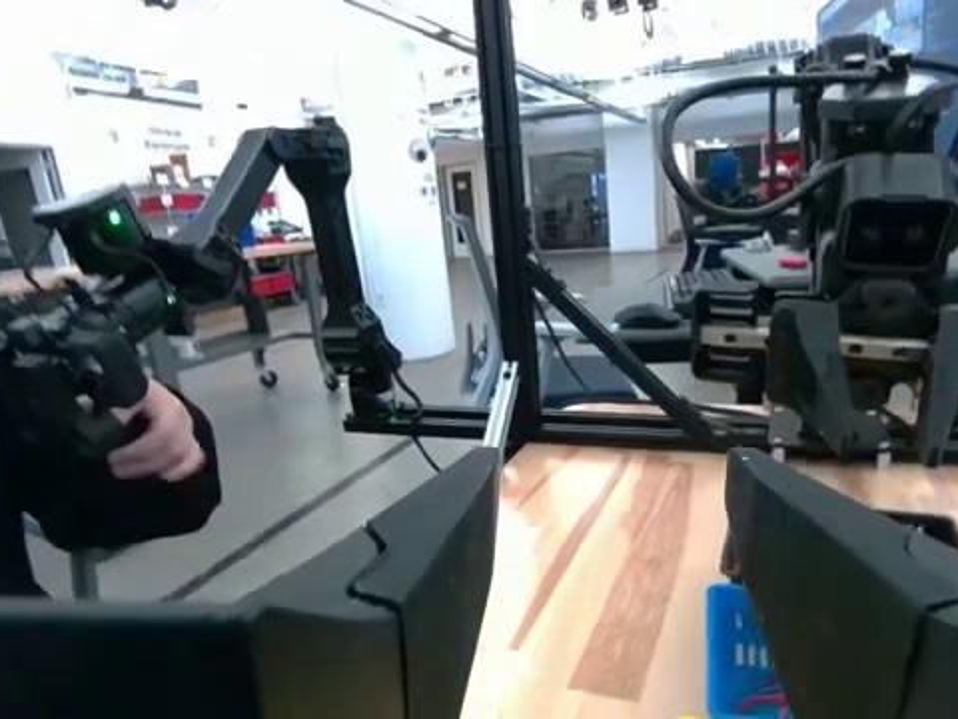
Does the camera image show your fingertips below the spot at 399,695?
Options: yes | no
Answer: no
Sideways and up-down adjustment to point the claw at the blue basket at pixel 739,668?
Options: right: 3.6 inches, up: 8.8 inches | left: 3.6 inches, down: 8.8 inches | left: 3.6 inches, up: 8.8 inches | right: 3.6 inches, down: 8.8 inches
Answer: right: 3.6 inches, down: 8.8 inches
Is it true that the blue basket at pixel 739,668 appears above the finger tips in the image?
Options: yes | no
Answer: no
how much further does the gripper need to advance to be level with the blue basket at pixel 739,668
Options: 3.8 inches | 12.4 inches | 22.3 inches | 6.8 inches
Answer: 6.8 inches
